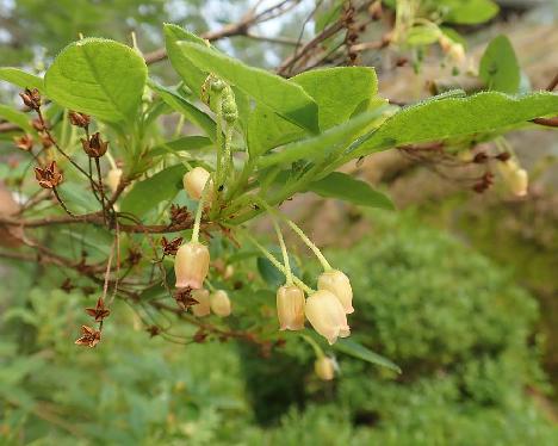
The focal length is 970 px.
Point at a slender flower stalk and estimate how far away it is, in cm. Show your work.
Location: (278, 264)
Opposite edges: (242, 231), (311, 292)
Apparent span = √((311 - 242)² + (292 - 231)²) = 92 px
Real span ≈ 1.5 cm
Depth = focal length · real span / apparent span = 970 · 1.5 / 92 = 15.8 cm
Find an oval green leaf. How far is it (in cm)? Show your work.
Location: (98, 79)
Opposite edges: (48, 70), (143, 87)
Apparent span = √((143 - 48)² + (87 - 70)²) = 97 px
Real span ≈ 1.5 cm
Depth = focal length · real span / apparent span = 970 · 1.5 / 97 = 15.0 cm
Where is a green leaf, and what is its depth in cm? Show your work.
Location: (258, 85)
Opposite edges: (179, 43), (317, 121)
Apparent span = √((317 - 179)² + (121 - 43)²) = 159 px
Real span ≈ 2.2 cm
Depth = focal length · real span / apparent span = 970 · 2.2 / 159 = 13.4 cm
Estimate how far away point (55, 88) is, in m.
0.15
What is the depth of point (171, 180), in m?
0.18
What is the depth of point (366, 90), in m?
0.14
